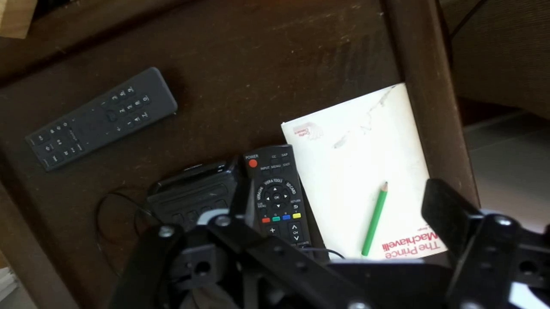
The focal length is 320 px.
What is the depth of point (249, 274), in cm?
9.4
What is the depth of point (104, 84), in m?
0.32
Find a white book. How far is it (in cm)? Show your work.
Position in the image: (352, 150)
Opposite edges: (309, 202), (426, 165)
Size in the image = √((426 − 309)² + (202 − 165)²) = 123 px
Physical size ≈ 12.3 cm
Depth = focal length × physical size / size in the image = 320 × 12.3 / 123 = 32.0 cm
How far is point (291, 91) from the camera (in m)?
0.31
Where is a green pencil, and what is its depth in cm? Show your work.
Position in the image: (375, 219)
Opposite edges: (363, 256), (386, 182)
Size in the image = √((386 − 363)² + (256 − 182)²) = 77 px
Physical size ≈ 8.4 cm
Depth = focal length × physical size / size in the image = 320 × 8.4 / 77 = 34.9 cm
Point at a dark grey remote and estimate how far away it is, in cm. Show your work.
Position in the image: (103, 120)
Opposite edges: (91, 101), (112, 142)
Size in the image = √((112 − 91)² + (142 − 101)²) = 46 px
Physical size ≈ 4.3 cm
Depth = focal length × physical size / size in the image = 320 × 4.3 / 46 = 29.9 cm
